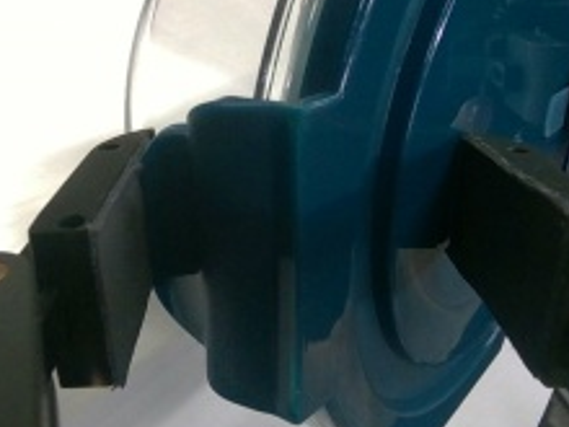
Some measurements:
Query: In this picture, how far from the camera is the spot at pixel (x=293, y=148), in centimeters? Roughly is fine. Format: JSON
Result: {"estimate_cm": 8}
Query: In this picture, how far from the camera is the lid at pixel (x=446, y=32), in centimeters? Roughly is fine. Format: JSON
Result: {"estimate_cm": 10}
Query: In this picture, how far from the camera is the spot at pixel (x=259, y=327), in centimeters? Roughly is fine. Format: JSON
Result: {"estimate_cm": 9}
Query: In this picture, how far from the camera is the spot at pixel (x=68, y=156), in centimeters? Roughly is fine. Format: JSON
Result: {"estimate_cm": 38}
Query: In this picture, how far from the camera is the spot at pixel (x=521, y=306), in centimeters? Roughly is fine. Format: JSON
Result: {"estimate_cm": 9}
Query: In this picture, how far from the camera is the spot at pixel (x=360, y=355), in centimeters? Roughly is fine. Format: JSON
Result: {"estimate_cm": 11}
